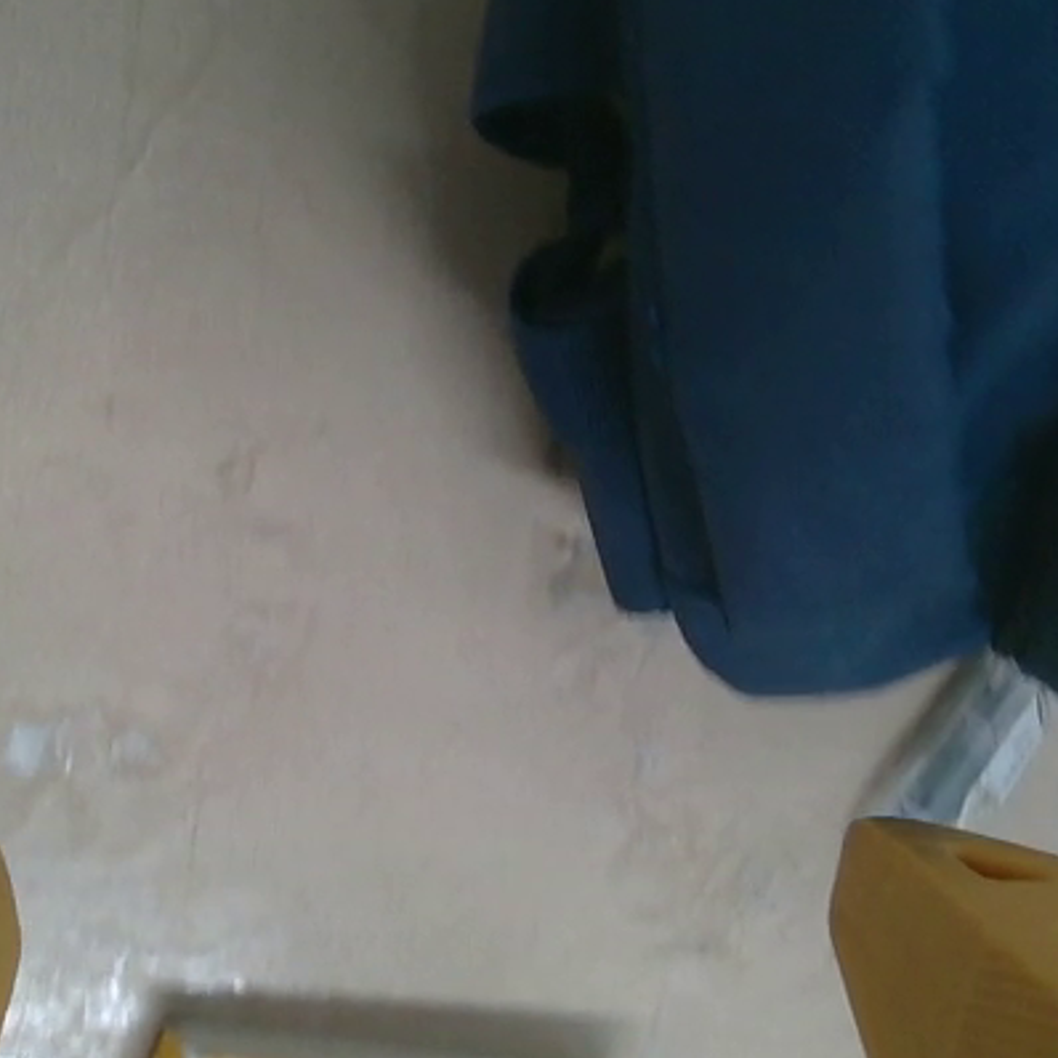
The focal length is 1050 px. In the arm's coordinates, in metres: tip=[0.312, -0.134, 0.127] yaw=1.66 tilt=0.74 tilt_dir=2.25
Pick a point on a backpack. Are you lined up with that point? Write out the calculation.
Backpack: at (883, 320)
Where the gripper would land if it went straight down: (45, 661)
Offset right in the picture ~ 0.069 m
Offset up in the picture ~ 0.054 m
Picture right, in the arm's axes = (cos(yaw), sin(yaw)) = (cos(1.66), sin(1.66)) = (-0.089, 0.996)
Picture up, in the arm's axes = (-sin(yaw), cos(yaw)) = (-0.996, -0.089)
Move = offset right * picture right + offset up * picture up = 0.069 * (-0.089, 0.996) + 0.054 * (-0.996, -0.089) = (-0.060, 0.064) m
Target = tip + move = (0.312, -0.134) + (-0.060, 0.064) = (0.252, -0.070) m
Distance to move = sqrt((-0.060)**2 + 0.064**2) = 0.088 m
Lined up (within 0.02 m)? 0.088 >= 0.02, so no
